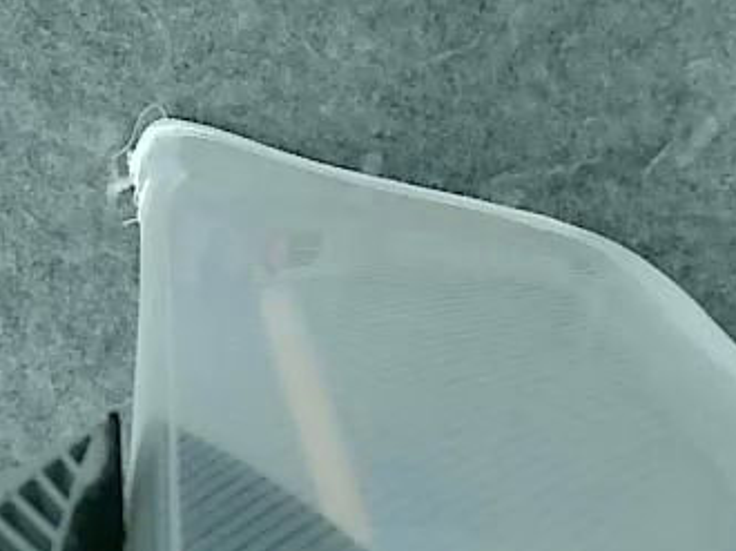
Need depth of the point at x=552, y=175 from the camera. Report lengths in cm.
26.6
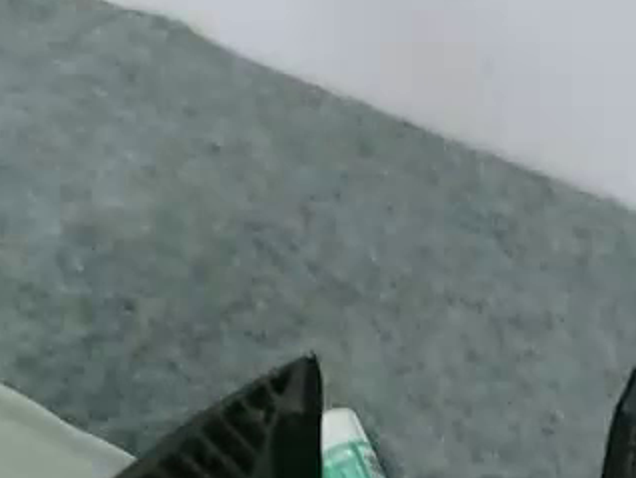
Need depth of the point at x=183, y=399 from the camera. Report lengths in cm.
29.6
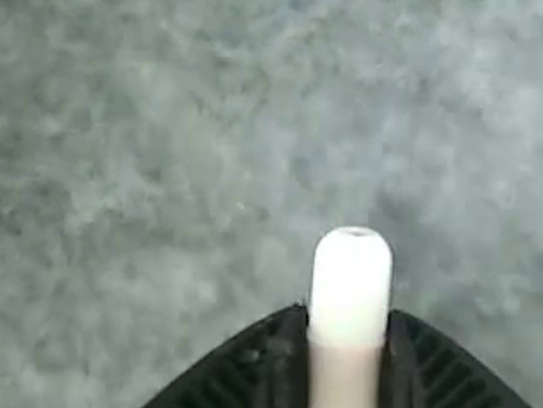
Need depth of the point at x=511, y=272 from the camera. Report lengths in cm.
12.4
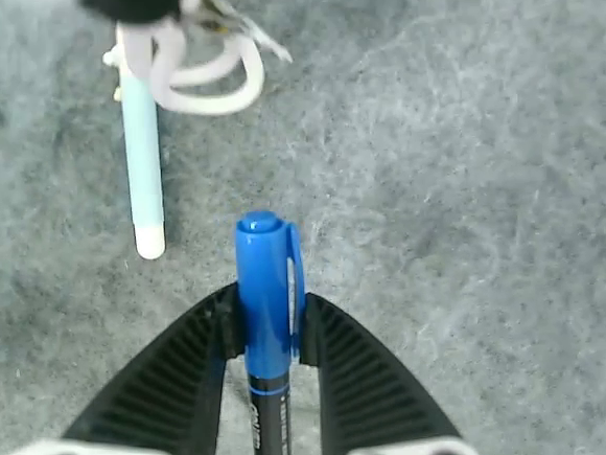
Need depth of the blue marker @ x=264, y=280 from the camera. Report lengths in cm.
11.6
